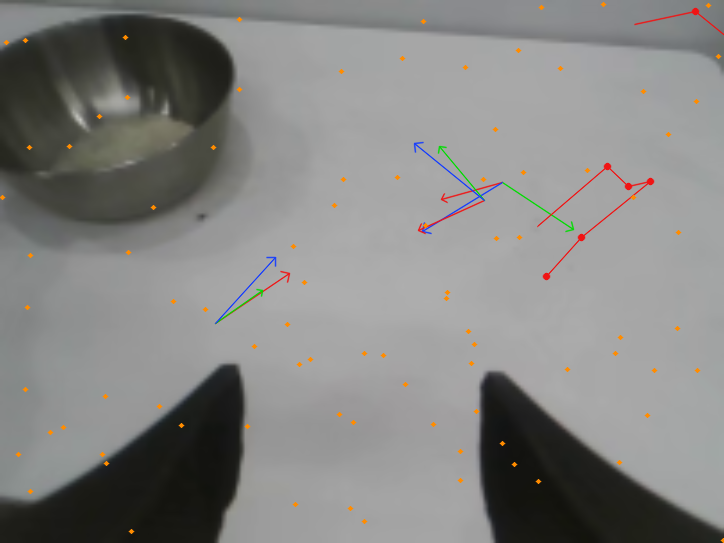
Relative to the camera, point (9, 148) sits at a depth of 41.5 cm.
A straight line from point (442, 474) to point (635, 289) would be 18.1 cm long.
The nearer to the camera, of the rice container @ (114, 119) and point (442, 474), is point (442, 474).
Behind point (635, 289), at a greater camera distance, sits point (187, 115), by 8.7 cm.
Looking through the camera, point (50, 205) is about 39.2 cm away.
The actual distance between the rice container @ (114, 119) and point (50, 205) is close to 11.4 cm.
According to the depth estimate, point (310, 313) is 37.3 cm from the camera.
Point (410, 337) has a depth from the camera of 36.3 cm.
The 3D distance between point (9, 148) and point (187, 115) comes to 12.8 cm.
